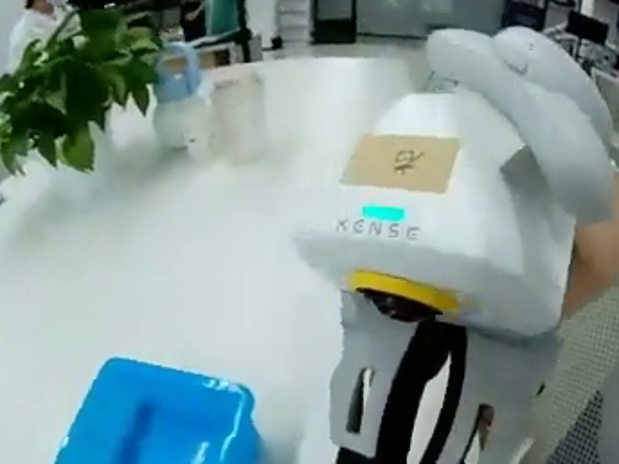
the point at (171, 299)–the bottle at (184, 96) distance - 442 mm.
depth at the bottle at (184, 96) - 650 mm.
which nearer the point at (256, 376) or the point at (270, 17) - The point at (256, 376).
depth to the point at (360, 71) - 1228 mm.
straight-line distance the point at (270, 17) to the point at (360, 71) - 4976 mm.
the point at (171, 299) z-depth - 362 mm.
